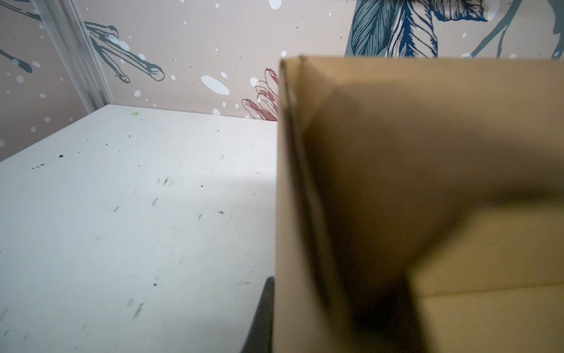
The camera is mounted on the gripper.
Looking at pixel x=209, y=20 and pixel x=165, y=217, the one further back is pixel x=209, y=20.
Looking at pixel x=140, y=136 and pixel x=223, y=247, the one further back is pixel x=140, y=136.
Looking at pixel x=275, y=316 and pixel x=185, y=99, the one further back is pixel x=185, y=99.
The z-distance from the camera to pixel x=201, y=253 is 203 millimetres.
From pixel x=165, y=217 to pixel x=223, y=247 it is 82 millimetres.
